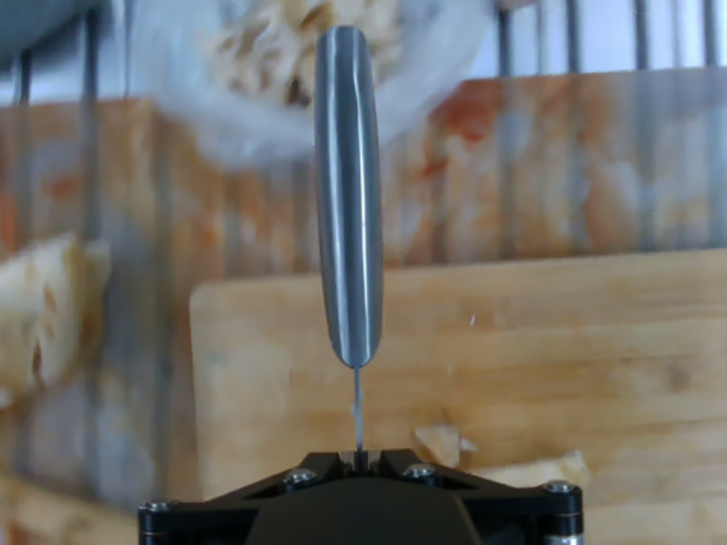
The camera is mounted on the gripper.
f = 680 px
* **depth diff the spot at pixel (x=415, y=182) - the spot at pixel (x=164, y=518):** 11.0 inches
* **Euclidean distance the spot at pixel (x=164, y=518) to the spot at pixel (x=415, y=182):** 12.0 inches
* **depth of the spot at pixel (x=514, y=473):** 14.7 inches
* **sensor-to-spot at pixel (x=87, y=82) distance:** 15.9 inches
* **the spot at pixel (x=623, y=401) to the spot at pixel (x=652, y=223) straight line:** 4.1 inches
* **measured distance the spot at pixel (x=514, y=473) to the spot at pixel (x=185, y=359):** 7.8 inches
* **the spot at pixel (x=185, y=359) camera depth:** 15.7 inches
